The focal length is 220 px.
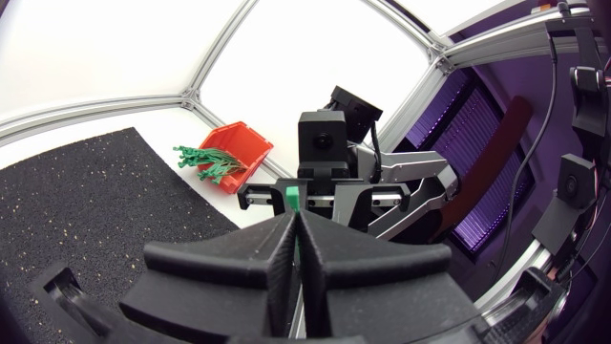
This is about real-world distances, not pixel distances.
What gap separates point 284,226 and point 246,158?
2.143 ft

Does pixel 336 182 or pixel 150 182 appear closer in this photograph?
pixel 336 182

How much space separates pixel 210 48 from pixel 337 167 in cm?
79.3

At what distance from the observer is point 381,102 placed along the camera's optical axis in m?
0.718

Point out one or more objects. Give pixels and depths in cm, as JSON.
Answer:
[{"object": "red box", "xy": [242, 148], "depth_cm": 70.6}]

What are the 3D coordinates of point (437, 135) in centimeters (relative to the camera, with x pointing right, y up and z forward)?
(164.4, 24.0, 213.2)

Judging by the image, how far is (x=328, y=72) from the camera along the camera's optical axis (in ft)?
2.369

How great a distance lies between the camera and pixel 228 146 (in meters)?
0.701

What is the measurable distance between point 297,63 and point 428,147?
2118mm

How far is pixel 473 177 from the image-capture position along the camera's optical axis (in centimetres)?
168.3

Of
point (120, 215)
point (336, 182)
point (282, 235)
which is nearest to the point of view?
point (282, 235)

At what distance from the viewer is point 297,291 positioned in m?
0.407

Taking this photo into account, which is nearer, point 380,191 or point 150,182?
point 380,191

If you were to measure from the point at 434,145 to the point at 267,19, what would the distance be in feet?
7.430

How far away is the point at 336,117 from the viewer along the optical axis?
189mm

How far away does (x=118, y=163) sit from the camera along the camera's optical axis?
0.354 meters

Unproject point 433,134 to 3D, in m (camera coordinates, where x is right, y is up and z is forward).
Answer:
(1.635, 0.256, 2.200)

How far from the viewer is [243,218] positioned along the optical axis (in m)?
0.525
